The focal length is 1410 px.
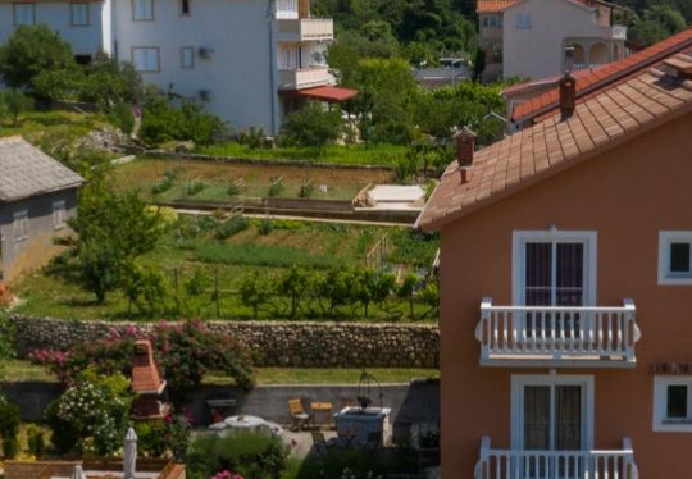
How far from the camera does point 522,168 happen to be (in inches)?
889

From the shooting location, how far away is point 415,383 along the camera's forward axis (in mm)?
33801

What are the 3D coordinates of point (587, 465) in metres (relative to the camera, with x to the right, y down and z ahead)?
(3.77, 3.52, 21.56)

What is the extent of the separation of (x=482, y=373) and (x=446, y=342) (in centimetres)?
76

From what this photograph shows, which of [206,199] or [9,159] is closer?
[9,159]

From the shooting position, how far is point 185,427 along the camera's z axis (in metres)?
30.9

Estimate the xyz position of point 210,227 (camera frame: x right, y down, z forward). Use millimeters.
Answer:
(-4542, -385, 48157)

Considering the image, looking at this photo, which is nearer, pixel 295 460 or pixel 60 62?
pixel 295 460

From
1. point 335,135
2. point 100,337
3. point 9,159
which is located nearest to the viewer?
point 100,337

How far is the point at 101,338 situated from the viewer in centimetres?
3543

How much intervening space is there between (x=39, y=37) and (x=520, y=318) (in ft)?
166

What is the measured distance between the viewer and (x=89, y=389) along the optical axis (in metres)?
30.3

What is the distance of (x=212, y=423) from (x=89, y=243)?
377 inches

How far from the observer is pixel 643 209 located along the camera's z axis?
21.9m

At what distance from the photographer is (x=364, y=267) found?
4071cm

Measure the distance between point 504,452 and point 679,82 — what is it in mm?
7740

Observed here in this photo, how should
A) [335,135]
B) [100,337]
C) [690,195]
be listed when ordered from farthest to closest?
[335,135], [100,337], [690,195]

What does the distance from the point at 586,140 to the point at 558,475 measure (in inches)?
212

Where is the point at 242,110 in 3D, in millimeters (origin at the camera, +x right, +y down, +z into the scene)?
(-5155, -6461, 72267)

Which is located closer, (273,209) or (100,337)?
(100,337)

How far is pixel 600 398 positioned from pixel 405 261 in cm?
2081

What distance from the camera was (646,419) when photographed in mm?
22113

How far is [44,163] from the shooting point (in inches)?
1799
